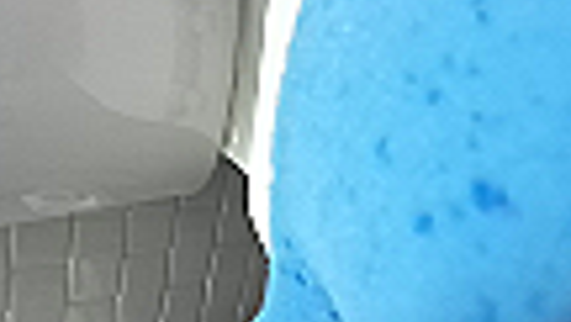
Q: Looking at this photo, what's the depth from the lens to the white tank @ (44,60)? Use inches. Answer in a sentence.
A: I'd say 18.4 inches.
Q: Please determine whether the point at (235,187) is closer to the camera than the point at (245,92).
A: No.
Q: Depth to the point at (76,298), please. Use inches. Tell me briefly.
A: Depth: 31.7 inches.
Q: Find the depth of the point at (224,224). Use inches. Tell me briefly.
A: Approximately 35.1 inches.
